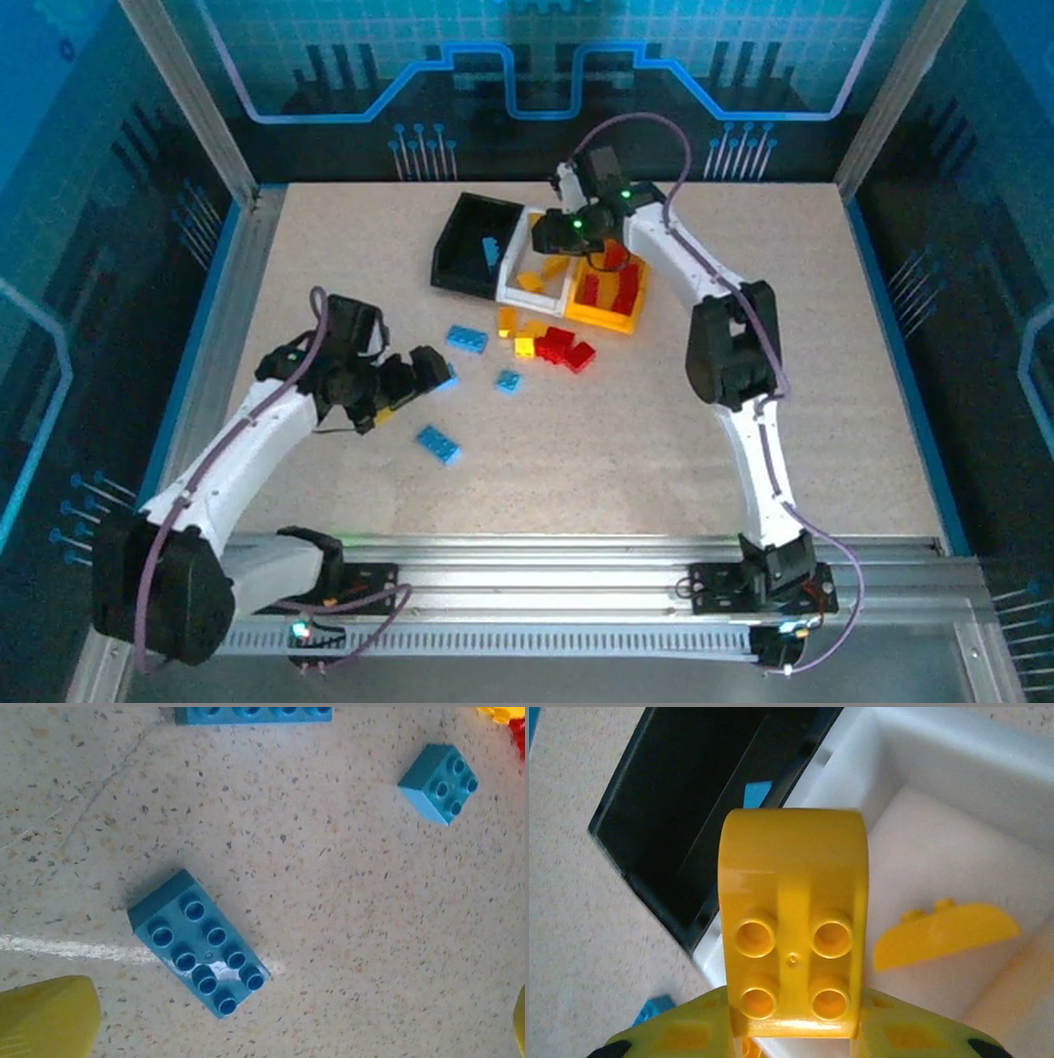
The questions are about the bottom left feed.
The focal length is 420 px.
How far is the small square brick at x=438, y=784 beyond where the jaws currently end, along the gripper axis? Approx. 142 mm
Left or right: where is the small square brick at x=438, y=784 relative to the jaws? Right
